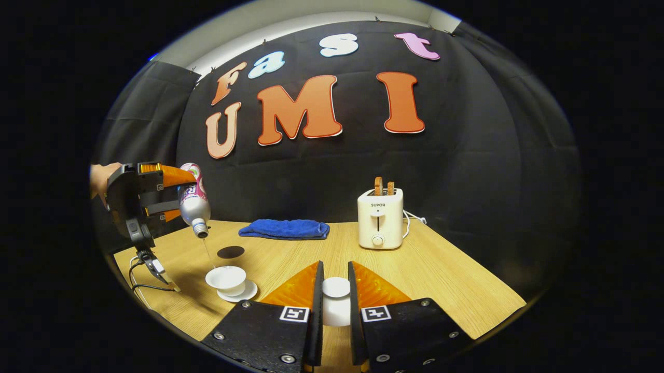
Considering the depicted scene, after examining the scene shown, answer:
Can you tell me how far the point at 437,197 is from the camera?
57.0 cm

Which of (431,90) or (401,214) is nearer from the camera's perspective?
(401,214)

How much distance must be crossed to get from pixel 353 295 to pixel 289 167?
63.7 cm

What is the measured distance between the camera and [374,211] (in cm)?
40.3

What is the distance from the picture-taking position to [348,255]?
1.368 ft

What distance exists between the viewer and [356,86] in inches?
20.75

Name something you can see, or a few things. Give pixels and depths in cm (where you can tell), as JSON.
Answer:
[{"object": "cup", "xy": [228, 281], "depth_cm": 20.6}, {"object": "thin stream", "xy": [205, 244]}, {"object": "dark round coaster", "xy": [231, 252], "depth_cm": 44.1}, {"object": "folded blue cloth", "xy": [285, 229], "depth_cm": 61.8}, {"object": "wooden table", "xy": [441, 290], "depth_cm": 19.7}, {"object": "white teacup lid", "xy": [336, 286], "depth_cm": 11.0}]

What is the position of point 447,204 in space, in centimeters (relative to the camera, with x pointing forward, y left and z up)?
(56.3, -46.7, -6.3)

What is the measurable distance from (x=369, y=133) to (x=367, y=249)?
0.450m

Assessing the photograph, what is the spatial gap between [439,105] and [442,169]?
0.292 meters

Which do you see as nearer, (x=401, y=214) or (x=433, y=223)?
(x=401, y=214)

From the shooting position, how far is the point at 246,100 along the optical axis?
62.2cm

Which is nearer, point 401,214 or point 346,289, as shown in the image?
point 346,289

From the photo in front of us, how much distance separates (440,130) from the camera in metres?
0.498

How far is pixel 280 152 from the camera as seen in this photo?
0.655m

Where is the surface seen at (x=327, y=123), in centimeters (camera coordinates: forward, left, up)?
(59.2, 2.5, 29.6)

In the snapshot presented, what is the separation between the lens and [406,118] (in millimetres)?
512

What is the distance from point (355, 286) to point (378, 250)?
0.347m
